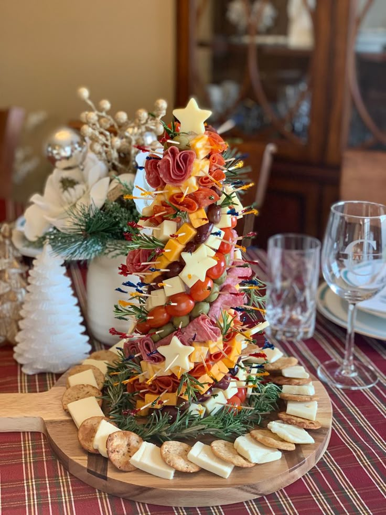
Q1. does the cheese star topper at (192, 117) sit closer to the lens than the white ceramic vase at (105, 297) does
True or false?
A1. True.

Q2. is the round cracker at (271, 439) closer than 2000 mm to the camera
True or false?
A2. True.

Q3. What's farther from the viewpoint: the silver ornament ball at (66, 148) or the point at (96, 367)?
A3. The silver ornament ball at (66, 148) is more distant.

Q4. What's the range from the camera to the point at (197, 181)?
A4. The camera is 115.7 cm from the point at (197, 181).

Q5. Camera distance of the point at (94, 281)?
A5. 143.5 cm from the camera.

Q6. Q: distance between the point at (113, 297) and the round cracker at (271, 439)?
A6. Somewhere around 38.1 cm.

